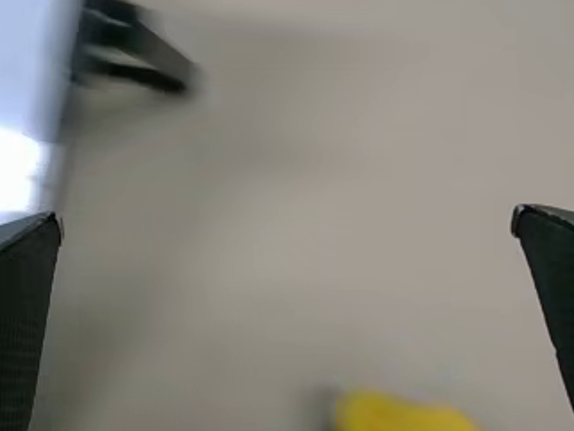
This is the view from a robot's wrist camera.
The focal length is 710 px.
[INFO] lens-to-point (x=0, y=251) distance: 0.077 m
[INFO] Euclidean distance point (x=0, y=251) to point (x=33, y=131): 0.112 m
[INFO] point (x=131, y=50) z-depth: 0.220 m
